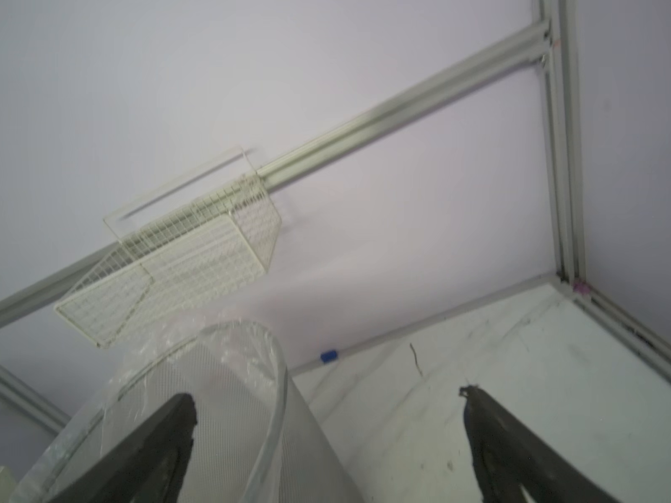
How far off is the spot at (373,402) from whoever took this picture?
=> The spot at (373,402) sits about 19.7 in away.
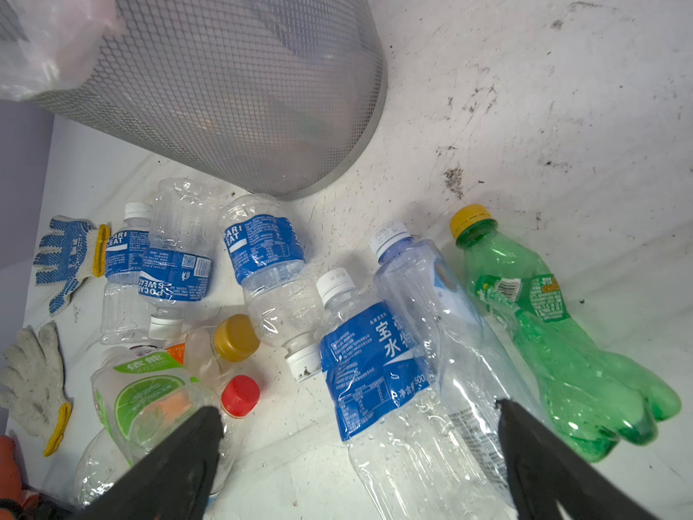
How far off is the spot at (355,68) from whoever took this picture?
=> The spot at (355,68) sits about 9.0 in away.
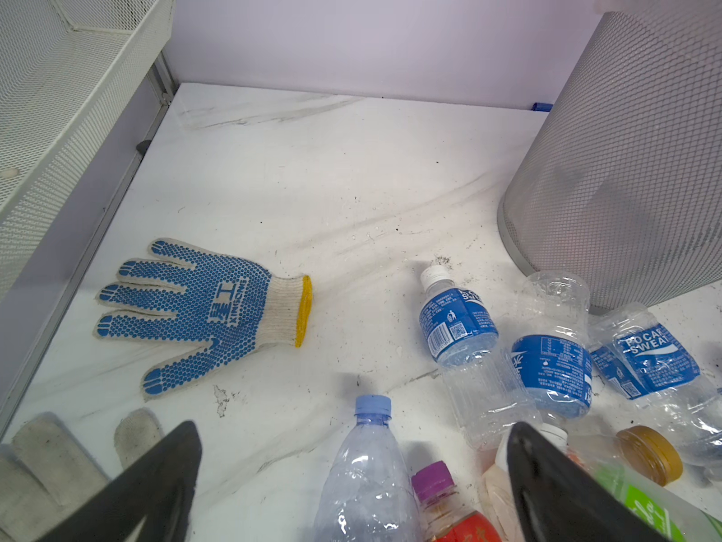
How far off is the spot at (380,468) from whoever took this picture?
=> The spot at (380,468) sits about 9.3 in away.
